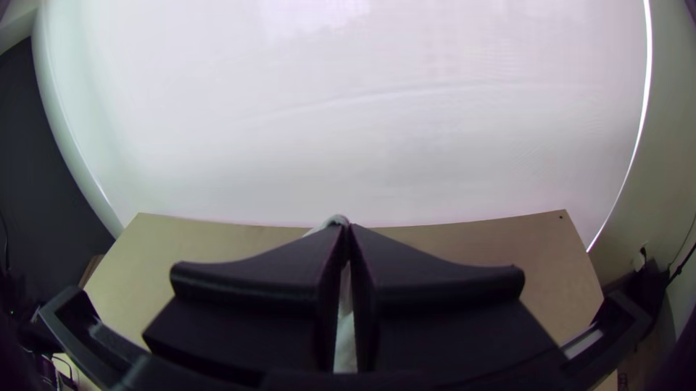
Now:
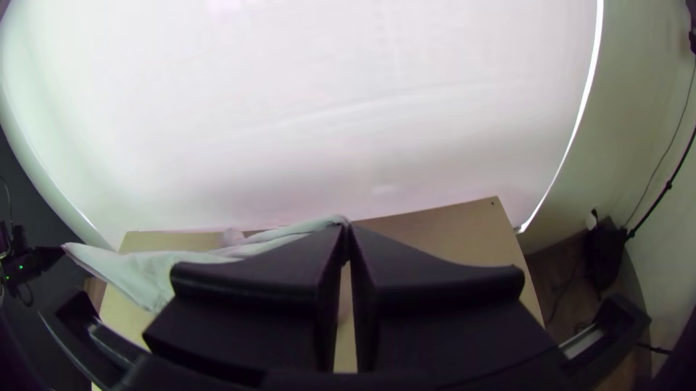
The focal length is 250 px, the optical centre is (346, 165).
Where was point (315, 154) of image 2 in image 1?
[355, 131]
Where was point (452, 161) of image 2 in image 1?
[516, 159]
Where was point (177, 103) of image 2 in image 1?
[206, 59]
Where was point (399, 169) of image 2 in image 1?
[454, 164]
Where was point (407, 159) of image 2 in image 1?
[465, 150]
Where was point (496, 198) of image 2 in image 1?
[564, 211]
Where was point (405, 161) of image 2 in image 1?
[463, 153]
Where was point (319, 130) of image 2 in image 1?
[362, 99]
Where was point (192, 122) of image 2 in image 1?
[218, 81]
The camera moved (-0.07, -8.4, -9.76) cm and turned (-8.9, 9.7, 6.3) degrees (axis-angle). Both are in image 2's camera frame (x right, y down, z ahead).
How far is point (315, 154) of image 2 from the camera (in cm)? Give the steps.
Same point in image 1: (355, 131)
Lens distortion: small
Corrected for the turn = (355, 131) rotated by (8.9, -9.7, -6.3) degrees = (306, 91)
Shift in y = 91 - 154 = -63 px
Pixels from centre = 91 - 165 = -74 px
Depth = (focal length * move down - pixels from centre * move ahead) / shift = (250 * (-8.4) - (-74) * (-9.76)) / (-63) = (-2100 - 722.24) / (-63) = -2822.24 / (-63) = 44.8 cm
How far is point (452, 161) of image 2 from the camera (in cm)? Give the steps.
Same point in image 1: (516, 159)
Lens distortion: too large to triangulate
Depth by eye: about 47.2 cm
